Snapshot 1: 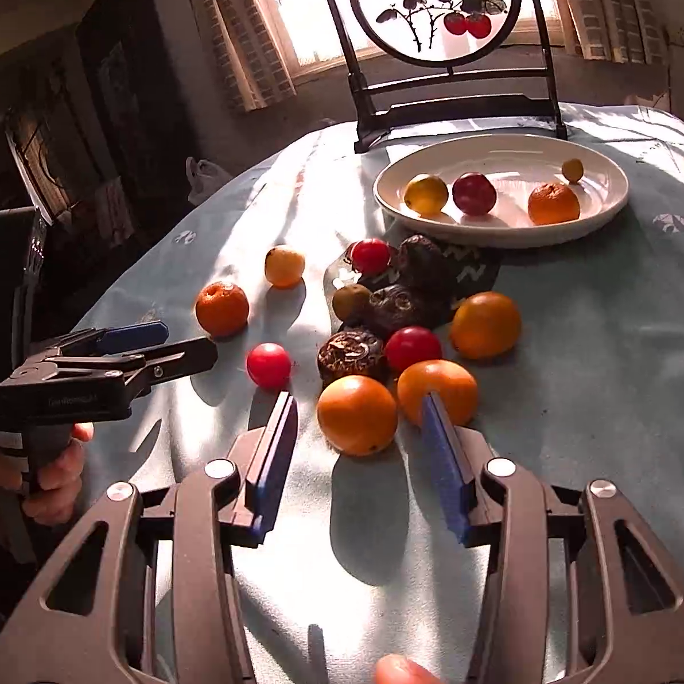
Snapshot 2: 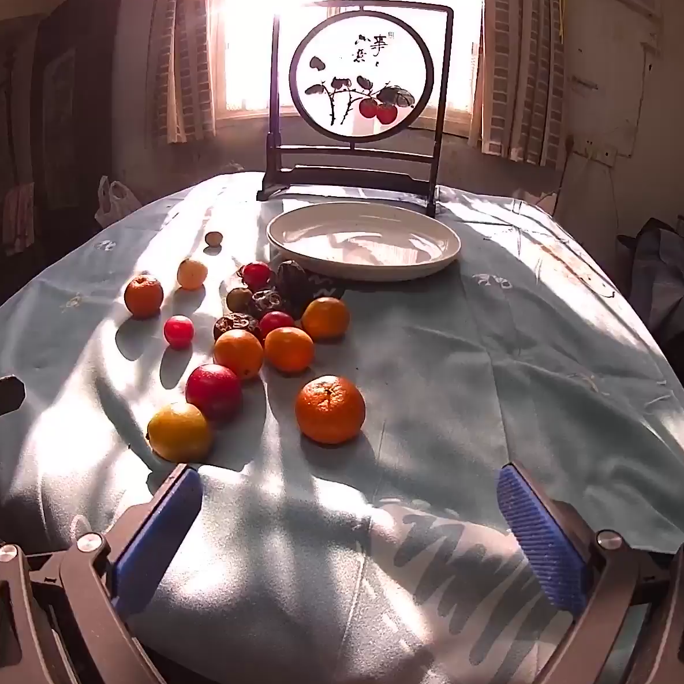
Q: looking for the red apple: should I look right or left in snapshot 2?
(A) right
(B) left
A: (B) left
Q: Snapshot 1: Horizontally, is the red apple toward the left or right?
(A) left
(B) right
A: (B) right
